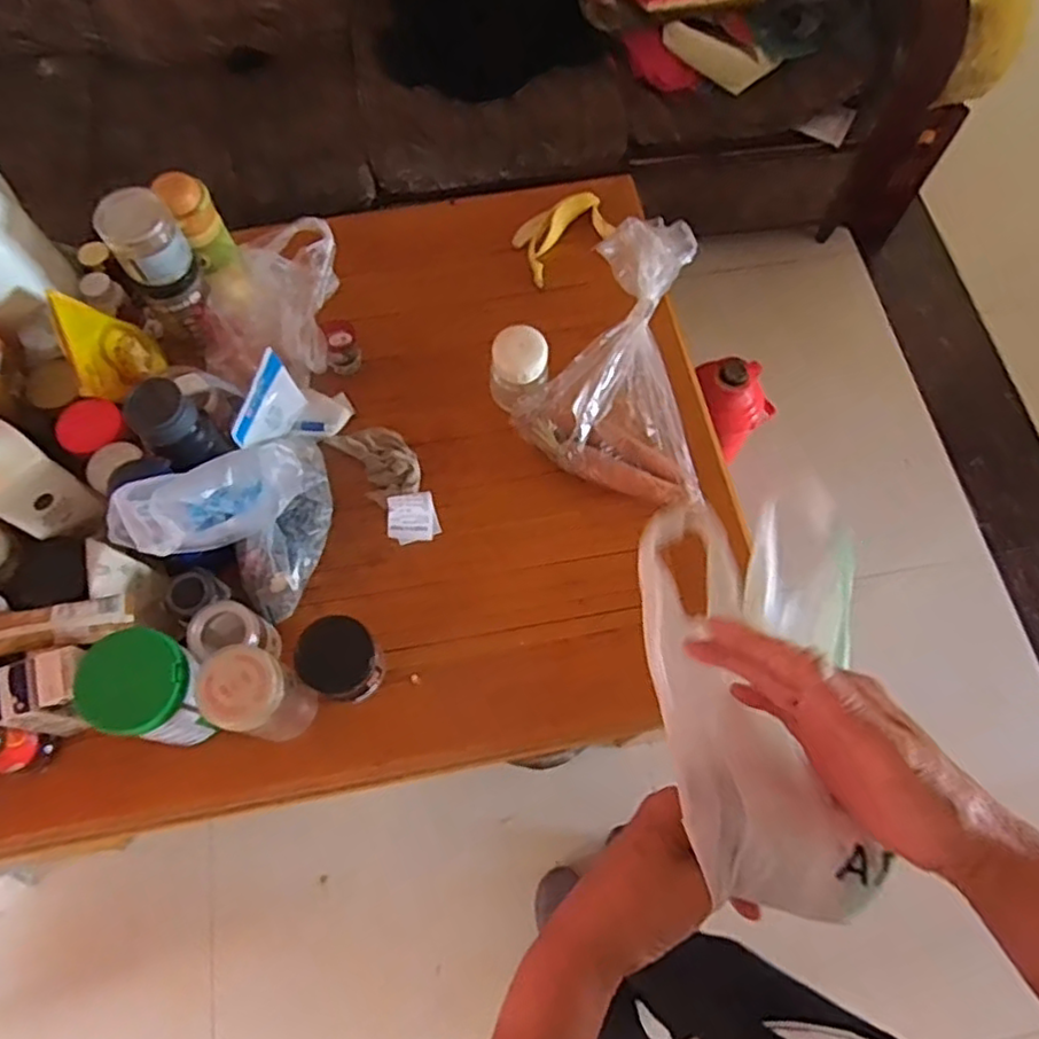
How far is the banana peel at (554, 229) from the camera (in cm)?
109.4
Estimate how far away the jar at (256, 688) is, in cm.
77.8
